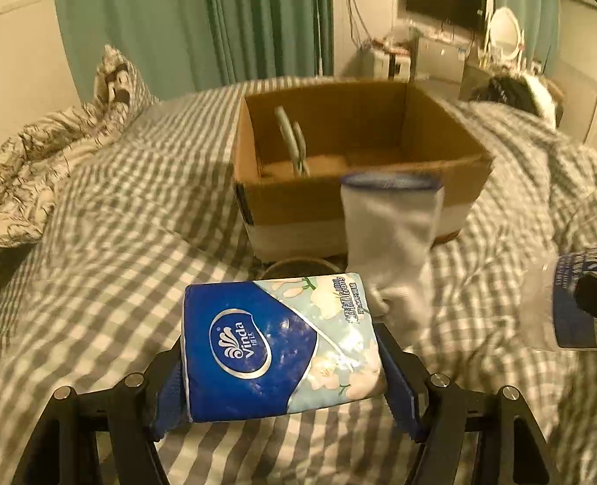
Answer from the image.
Depth-wise, the open cardboard box located at (296, 202) or the bed located at (90, 219): which comes first? The open cardboard box is nearer.
Which is the closer of the two, the blue Vinda tissue pack located at (278, 346) or the white sock located at (388, 241)? Going with the blue Vinda tissue pack.
Estimate the camera's range to the spot at pixel (379, 427). Close to 14.9 centimetres.
The spot at pixel (281, 180) further away than the spot at pixel (223, 476)? (yes/no) Yes.
So how far away from us is the spot at pixel (267, 229) in this picture? 20.3 centimetres or so.
The spot at pixel (206, 112) is how far from the camera? The depth is 49.0 centimetres.
